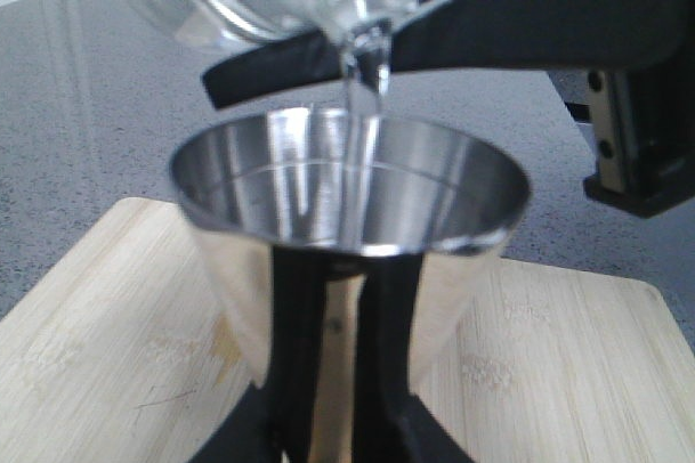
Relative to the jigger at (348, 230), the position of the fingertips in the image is lower.
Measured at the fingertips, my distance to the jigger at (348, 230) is 0.046 m.
